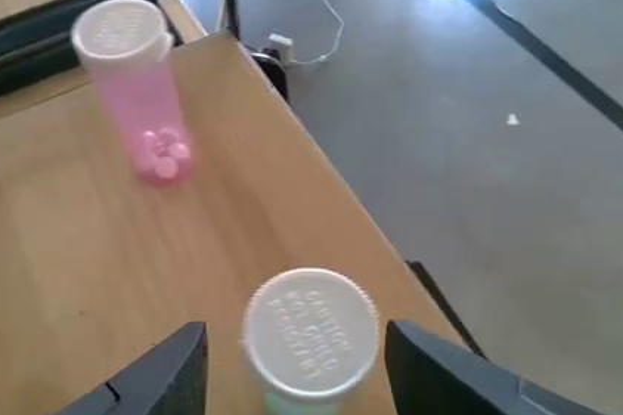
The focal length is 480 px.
- If the two objects were actually the same size, which would look smaller in the image, the white cap at <312, 331> or the pink bottle at <130, 83>?
- The pink bottle.
- The pink bottle at <130, 83> is not as close as the white cap at <312, 331> to which side edge of the photo, left or right?
- Right.
- Which of the pink bottle at <130, 83> or the white cap at <312, 331> could the wrist camera touch with a longer straight move?
- The pink bottle.
- To keep a napkin apart from the pink bottle at <130, 83>, which side of the photo, right or left, should it be placed on?
- Right.
